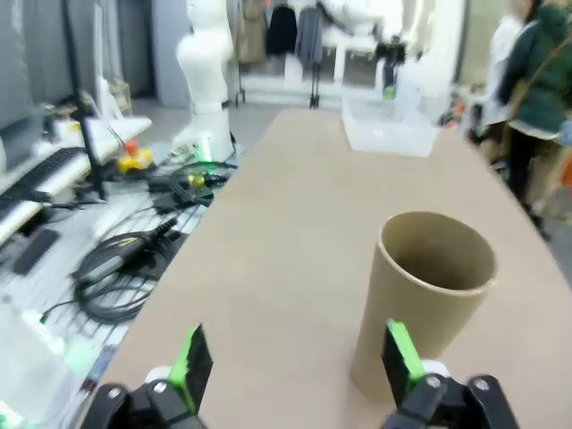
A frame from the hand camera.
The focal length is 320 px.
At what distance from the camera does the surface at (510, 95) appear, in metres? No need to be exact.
1.49 metres
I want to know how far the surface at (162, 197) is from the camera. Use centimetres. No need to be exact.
77 centimetres
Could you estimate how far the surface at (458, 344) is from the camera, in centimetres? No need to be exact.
31 centimetres
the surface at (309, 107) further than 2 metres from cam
yep
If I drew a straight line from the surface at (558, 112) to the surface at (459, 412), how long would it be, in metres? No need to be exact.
1.97 metres
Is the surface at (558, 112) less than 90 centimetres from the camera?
nope
